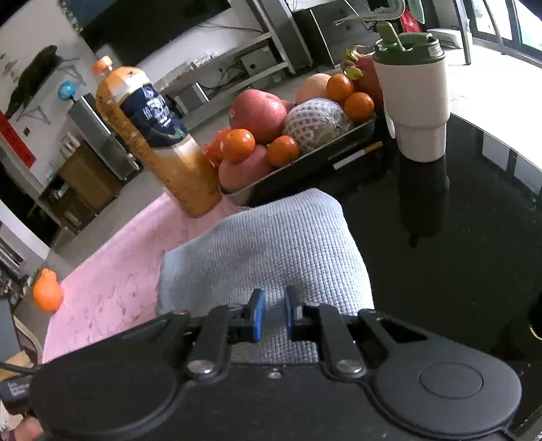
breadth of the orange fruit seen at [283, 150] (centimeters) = 4.0
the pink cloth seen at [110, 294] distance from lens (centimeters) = 37.0
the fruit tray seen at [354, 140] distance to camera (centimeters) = 29.6
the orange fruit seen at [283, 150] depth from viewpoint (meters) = 0.283
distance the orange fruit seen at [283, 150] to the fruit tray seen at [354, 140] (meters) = 0.096
